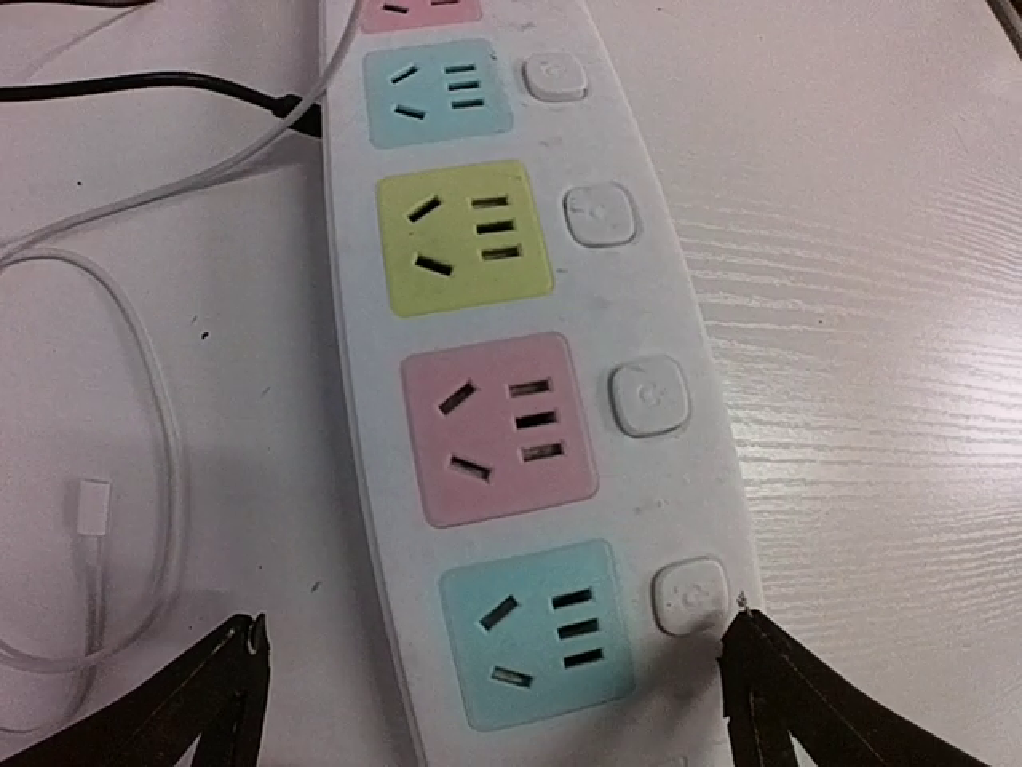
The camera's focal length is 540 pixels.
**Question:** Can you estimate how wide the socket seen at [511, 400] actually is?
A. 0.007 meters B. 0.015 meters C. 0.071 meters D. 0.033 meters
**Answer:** D. 0.033 meters

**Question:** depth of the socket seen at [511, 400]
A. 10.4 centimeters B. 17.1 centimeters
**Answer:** A. 10.4 centimeters

